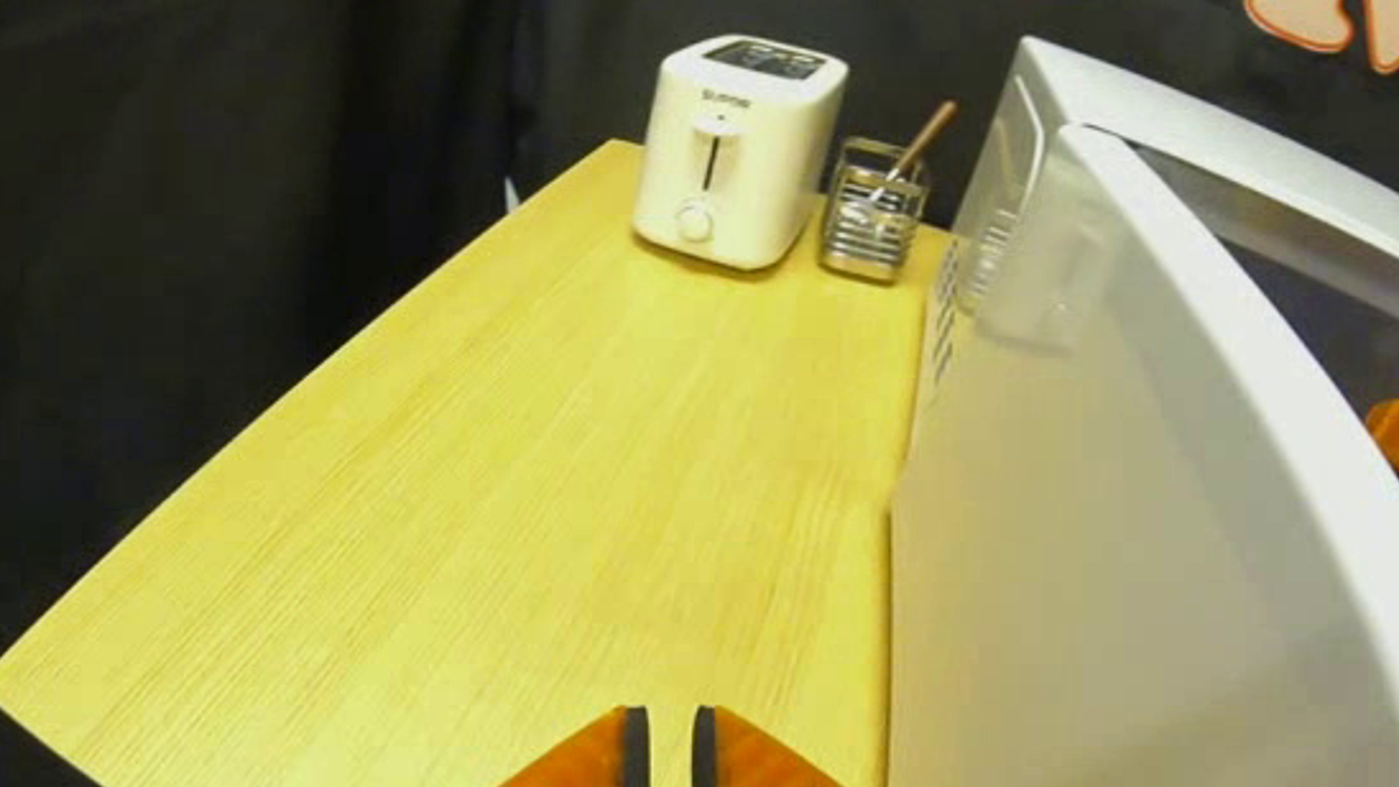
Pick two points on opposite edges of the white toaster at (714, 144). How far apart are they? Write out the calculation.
Physical size ≈ 13.7 cm
Endpoints: (648, 126), (823, 174)
Size in the image = √((823 - 648)² + (174 - 126)²) = 181 px
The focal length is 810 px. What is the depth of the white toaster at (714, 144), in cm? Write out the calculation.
Depth = focal length × physical size / size in the image = 810 × 13.7 / 181 = 61.3 cm
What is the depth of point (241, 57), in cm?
45.1
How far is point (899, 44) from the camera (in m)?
0.726
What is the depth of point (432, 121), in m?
0.758
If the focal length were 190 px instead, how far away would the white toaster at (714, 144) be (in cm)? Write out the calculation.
Depth = focal length × physical size / size in the image = 190 × 13.7 / 181 = 14.4 cm
